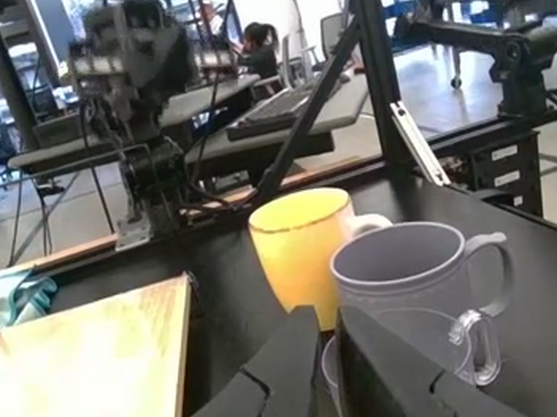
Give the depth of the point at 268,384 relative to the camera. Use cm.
6.9
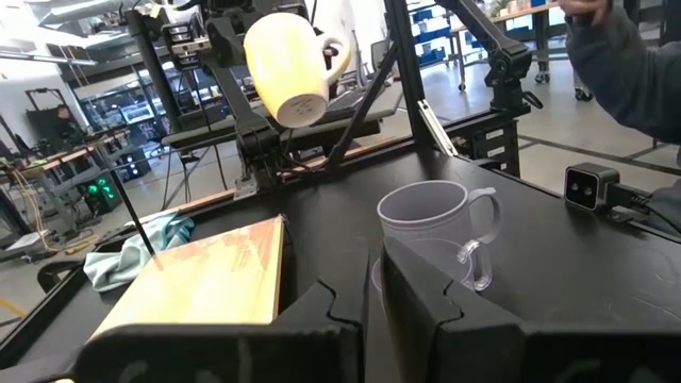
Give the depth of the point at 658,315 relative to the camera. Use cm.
25.5
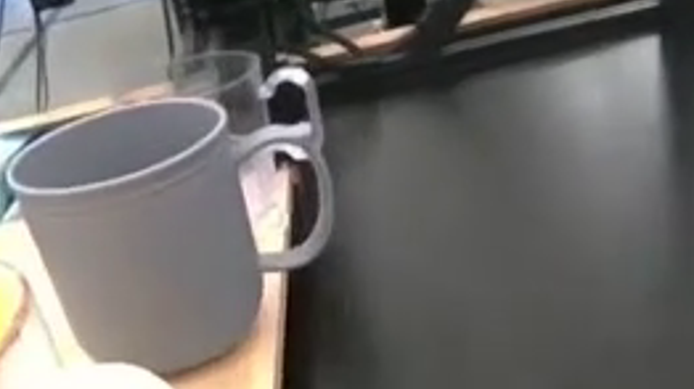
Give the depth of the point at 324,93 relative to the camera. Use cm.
74.2
